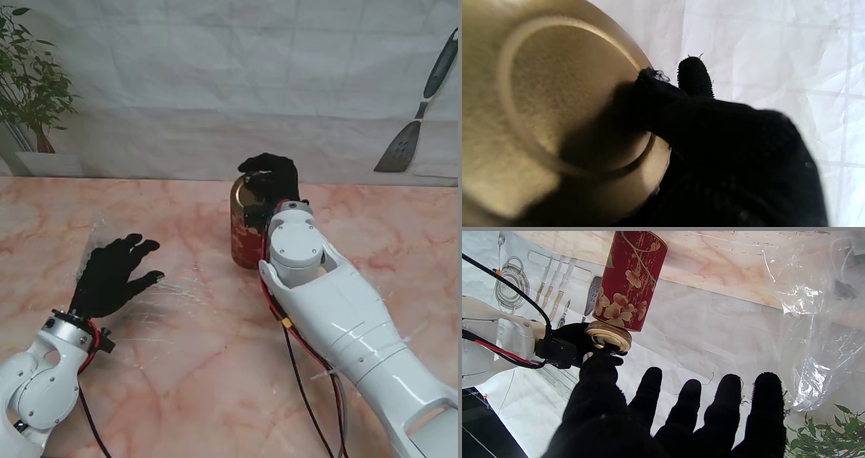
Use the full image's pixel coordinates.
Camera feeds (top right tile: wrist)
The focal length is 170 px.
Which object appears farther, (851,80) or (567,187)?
(851,80)

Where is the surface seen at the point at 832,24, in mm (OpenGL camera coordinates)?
(294, 153, -298)

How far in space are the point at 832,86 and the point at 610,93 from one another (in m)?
0.363

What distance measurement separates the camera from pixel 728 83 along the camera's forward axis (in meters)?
0.302

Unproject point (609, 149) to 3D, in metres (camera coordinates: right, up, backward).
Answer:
(-0.026, -0.017, -0.078)

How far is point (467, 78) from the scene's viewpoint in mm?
47

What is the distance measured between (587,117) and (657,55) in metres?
0.273

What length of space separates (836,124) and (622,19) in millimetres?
423

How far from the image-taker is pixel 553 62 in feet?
0.224

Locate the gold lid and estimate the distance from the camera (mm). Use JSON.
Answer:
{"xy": [556, 104], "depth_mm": 66}

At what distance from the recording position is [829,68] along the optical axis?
287mm

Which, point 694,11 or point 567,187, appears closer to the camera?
point 567,187

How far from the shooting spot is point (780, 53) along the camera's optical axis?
0.299m

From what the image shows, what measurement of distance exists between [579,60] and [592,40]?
15 millimetres

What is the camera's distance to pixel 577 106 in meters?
0.072

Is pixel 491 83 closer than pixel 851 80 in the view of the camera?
Yes

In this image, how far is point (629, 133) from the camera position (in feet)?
0.287

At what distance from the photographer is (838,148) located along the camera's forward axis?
0.274 m
